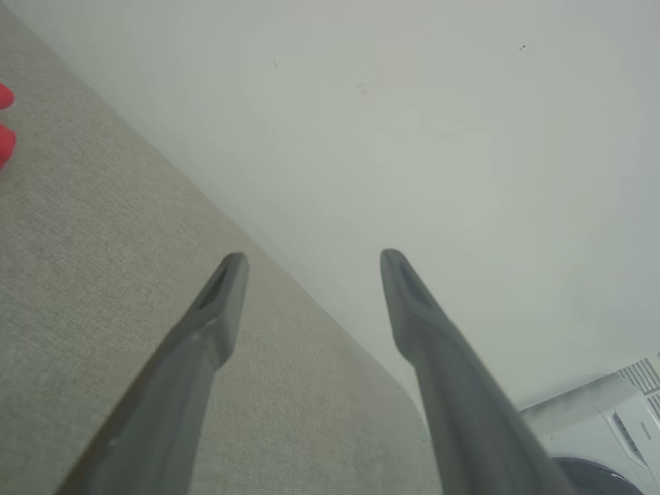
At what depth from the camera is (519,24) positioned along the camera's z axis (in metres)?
0.502

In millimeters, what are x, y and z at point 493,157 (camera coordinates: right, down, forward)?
(309, -170, 630)

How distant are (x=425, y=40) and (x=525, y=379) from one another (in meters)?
1.064

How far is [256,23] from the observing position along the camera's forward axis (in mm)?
464

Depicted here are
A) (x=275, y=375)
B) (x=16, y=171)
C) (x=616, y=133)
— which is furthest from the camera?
(x=616, y=133)

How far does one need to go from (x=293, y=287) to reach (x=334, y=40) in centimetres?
37.1

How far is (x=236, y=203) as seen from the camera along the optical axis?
0.615m

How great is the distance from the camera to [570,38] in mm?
522

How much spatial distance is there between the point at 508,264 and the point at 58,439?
839 millimetres

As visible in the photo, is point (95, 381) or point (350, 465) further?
point (350, 465)

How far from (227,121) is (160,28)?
15.2 centimetres

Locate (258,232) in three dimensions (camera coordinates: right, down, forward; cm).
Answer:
(-13.9, -2.9, 65.6)

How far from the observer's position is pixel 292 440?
0.305 meters

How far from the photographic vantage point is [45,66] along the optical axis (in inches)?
11.68

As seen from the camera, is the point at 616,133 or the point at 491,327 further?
the point at 491,327

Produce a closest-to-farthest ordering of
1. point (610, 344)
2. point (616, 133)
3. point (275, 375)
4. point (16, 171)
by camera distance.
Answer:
point (16, 171) < point (275, 375) < point (616, 133) < point (610, 344)

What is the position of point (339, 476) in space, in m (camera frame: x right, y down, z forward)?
(0.009, 0.227, 0.335)

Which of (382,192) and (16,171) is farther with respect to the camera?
(382,192)

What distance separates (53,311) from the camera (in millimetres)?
189

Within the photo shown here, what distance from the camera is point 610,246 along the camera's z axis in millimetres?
800

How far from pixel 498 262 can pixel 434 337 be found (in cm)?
79.7

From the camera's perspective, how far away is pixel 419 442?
0.590m

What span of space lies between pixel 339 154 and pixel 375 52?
16.8 centimetres
